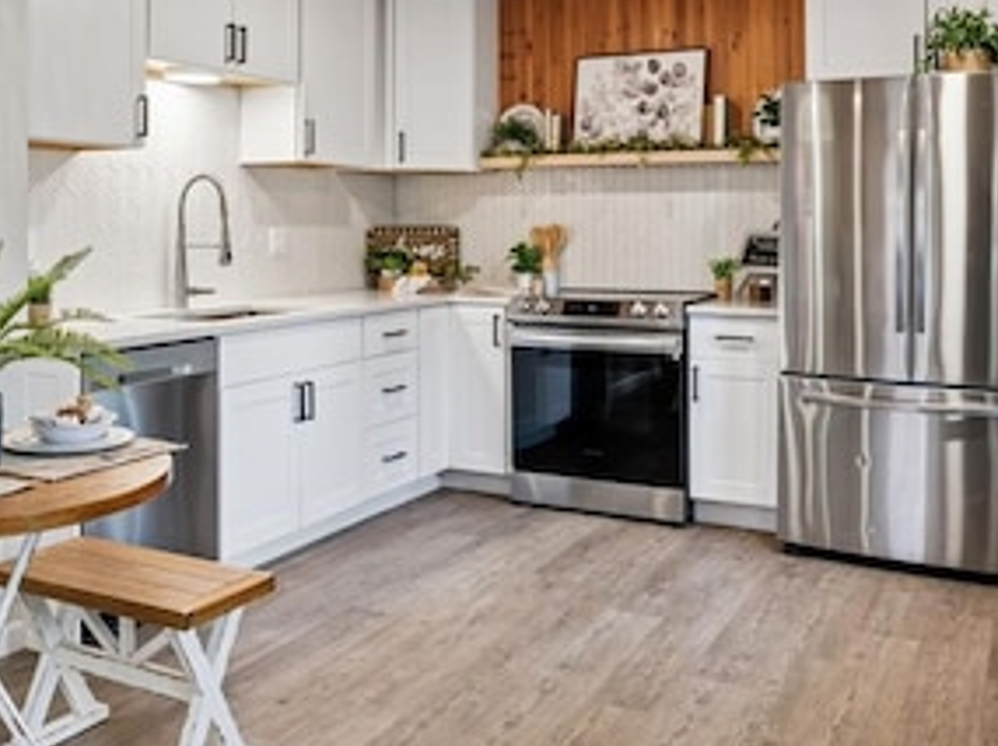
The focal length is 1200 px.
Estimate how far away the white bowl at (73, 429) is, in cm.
239.6
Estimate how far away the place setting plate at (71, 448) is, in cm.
239.8
